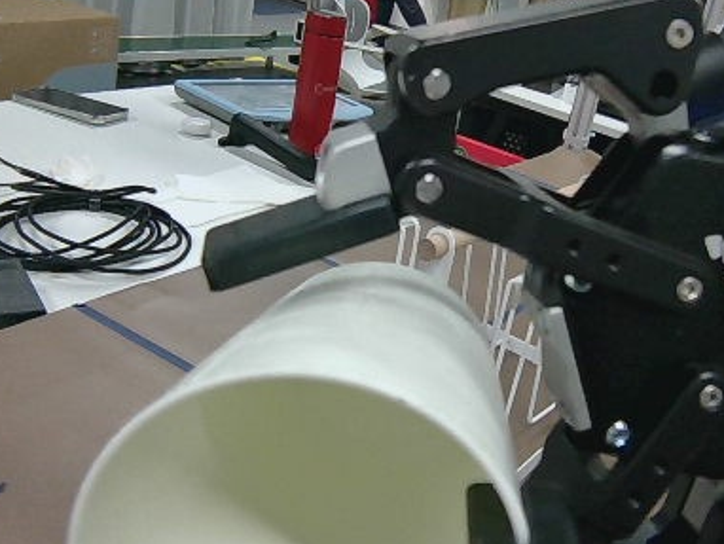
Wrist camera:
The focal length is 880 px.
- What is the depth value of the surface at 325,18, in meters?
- 1.318 meters
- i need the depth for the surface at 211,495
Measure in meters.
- 0.193 meters
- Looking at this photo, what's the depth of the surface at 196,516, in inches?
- 7.4 inches
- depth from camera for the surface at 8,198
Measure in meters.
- 1.077 meters
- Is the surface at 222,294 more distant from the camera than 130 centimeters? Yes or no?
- no
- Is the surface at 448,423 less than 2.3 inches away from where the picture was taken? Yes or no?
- no
